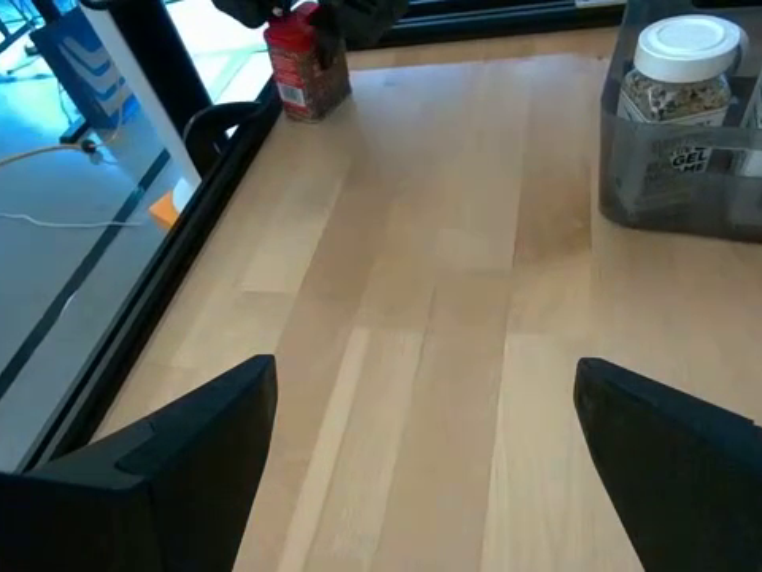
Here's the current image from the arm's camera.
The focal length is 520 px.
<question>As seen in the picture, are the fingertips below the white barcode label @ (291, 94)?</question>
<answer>yes</answer>
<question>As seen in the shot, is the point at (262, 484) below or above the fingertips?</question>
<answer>below</answer>
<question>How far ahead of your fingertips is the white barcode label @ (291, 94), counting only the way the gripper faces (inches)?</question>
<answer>16.6 inches</answer>
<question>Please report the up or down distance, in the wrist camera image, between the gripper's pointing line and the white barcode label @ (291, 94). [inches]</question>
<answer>2.5 inches up</answer>
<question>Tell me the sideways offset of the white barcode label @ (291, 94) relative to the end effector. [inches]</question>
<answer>3.2 inches left</answer>
